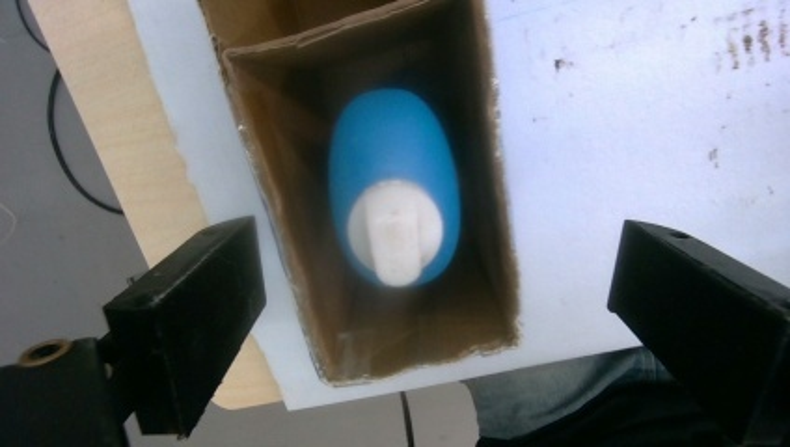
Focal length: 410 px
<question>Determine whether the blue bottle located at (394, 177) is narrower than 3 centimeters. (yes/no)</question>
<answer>no</answer>
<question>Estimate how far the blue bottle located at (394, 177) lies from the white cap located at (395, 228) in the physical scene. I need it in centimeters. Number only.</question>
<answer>2.5</answer>
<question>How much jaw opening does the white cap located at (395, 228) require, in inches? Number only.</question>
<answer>1.3</answer>
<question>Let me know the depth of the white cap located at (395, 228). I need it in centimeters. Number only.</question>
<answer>12.7</answer>
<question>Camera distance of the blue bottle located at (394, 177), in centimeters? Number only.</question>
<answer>14.4</answer>
